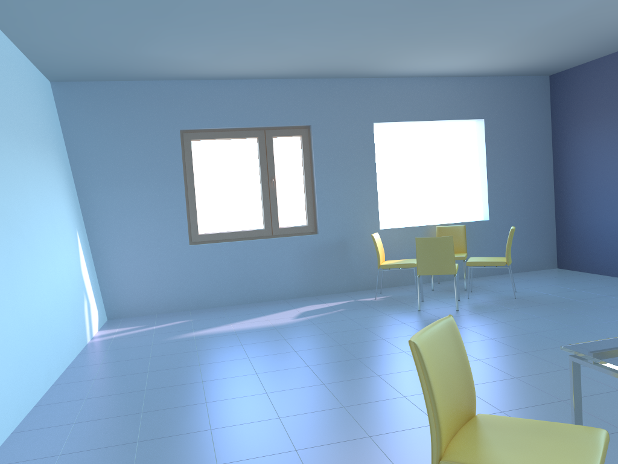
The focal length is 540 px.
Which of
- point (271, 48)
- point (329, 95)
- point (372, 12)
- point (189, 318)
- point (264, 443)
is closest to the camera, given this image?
point (264, 443)

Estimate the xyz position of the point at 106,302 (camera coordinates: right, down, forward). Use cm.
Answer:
(-215, 75, 567)

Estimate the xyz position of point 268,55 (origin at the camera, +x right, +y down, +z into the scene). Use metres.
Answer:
(-0.38, -1.66, 5.05)

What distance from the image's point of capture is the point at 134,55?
15.5 feet

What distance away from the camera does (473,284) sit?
247 inches

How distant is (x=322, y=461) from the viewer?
7.52 ft

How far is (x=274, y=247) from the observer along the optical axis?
240 inches

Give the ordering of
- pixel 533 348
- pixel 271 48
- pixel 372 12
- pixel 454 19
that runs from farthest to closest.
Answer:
pixel 271 48 → pixel 454 19 → pixel 372 12 → pixel 533 348

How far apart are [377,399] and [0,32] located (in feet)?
11.9

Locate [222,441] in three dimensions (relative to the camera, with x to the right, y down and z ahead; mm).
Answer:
(-413, 999, 2550)

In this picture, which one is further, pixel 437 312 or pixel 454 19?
pixel 437 312

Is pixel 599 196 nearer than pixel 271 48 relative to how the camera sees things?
No

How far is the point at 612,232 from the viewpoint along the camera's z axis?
6.11 m

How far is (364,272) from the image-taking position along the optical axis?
6378 mm

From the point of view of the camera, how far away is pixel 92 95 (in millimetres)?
5555

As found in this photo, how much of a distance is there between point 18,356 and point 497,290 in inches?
182

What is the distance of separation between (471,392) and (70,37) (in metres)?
3.93

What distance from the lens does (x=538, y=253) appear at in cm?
696

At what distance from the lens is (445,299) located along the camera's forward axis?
18.2 feet

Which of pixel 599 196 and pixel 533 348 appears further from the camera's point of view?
pixel 599 196

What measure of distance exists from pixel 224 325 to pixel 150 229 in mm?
1463

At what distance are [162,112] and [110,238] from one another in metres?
1.45

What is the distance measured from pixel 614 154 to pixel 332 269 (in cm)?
341
